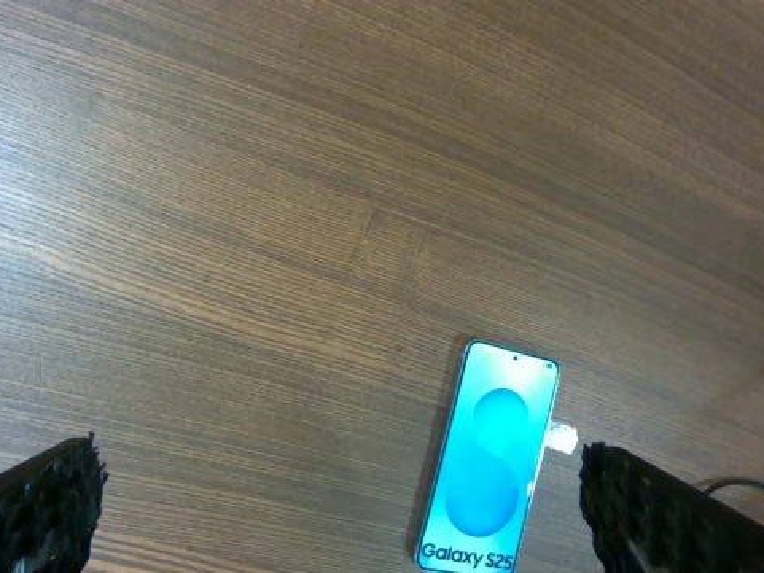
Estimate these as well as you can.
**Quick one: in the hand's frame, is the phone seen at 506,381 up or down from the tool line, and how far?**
The TCP, moving up or down in the tool frame to center on the phone seen at 506,381, needs to go 12.7 cm down.

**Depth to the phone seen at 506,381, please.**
The phone seen at 506,381 lies at roughly 33.1 cm from the camera.

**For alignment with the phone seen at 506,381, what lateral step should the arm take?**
Relative to the jaws, the side-to-side position of the phone seen at 506,381 is 10.0 cm right.

